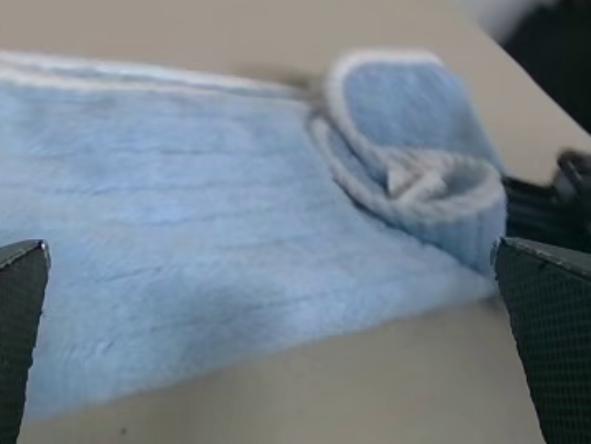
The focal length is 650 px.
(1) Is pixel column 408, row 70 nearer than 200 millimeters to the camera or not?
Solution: nope
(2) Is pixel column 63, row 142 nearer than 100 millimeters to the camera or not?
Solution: nope
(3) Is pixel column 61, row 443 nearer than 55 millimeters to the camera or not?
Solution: nope
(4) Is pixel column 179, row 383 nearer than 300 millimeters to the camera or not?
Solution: yep
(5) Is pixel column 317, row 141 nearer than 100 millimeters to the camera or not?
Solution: nope
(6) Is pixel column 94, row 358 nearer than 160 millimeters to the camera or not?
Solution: yep
